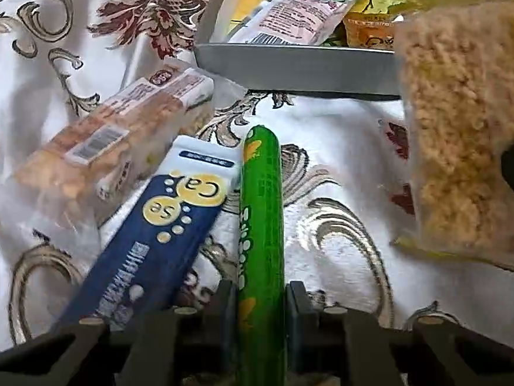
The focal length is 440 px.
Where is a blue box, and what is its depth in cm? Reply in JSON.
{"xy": [150, 237], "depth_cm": 17.7}
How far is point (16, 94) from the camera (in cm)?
21.9
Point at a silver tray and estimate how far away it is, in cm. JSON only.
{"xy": [294, 66], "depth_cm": 25.8}
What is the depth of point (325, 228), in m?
0.193
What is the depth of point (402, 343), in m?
0.087
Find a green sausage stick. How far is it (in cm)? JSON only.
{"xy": [260, 200], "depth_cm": 17.7}
